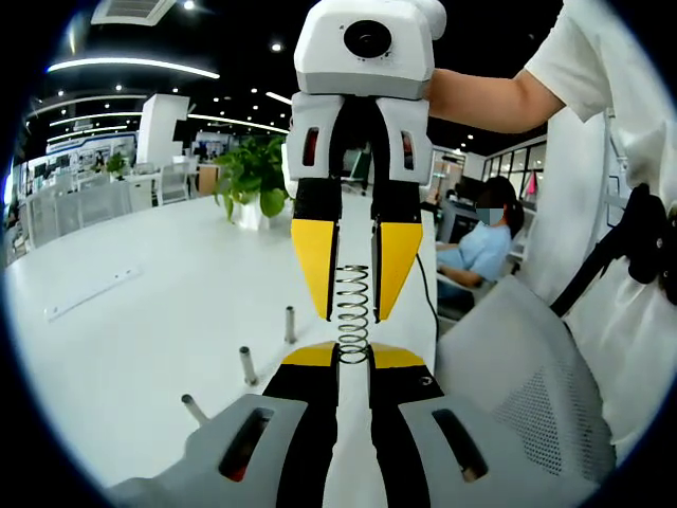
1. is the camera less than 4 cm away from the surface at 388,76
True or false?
false
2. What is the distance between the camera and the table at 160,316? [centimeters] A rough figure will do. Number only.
25
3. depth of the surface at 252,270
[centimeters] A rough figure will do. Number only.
45
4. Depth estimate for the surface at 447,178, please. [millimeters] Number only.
5191
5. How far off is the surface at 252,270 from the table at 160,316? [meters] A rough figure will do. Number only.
0.23
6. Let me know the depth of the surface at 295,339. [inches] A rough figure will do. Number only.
12
